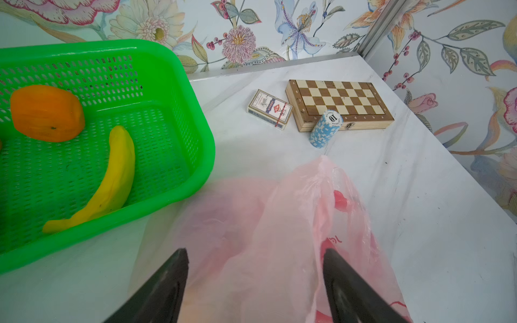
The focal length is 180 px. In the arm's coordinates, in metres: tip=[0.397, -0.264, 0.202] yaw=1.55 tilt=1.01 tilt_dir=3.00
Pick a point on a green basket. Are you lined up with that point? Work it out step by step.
Green basket: pixel (126, 79)
Where the gripper would land if lowered vertically: (229, 268)
Offset right in the picture ≈ -0.193 m
Offset up in the picture ≈ 0.261 m
Picture right, in the arm's axes = (cos(yaw), sin(yaw)) = (cos(1.55), sin(1.55)) = (0.021, 1.000)
Picture up, in the arm's axes = (-sin(yaw), cos(yaw)) = (-1.000, 0.021)
Move = offset right × picture right + offset up × picture up = -0.193 × (0.021, 1.000) + 0.261 × (-1.000, 0.021) = (-0.265, -0.188) m
New position = tip + move = (0.397, -0.264) + (-0.265, -0.188) = (0.132, -0.452) m
Distance to move = √((-0.265)² + (-0.188)²) = 0.325 m
Lined up (within 0.02 m)? 0.325 ≥ 0.02, so no
